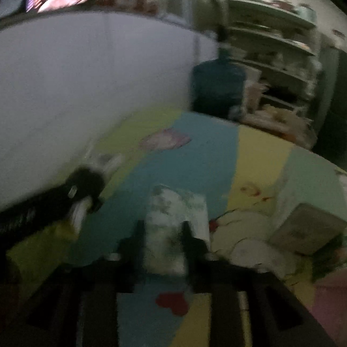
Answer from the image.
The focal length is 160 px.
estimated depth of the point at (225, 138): 27 cm.
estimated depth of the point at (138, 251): 8 cm.
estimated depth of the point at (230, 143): 26 cm.
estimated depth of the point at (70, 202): 10 cm.
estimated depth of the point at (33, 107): 16 cm.
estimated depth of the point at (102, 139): 29 cm.
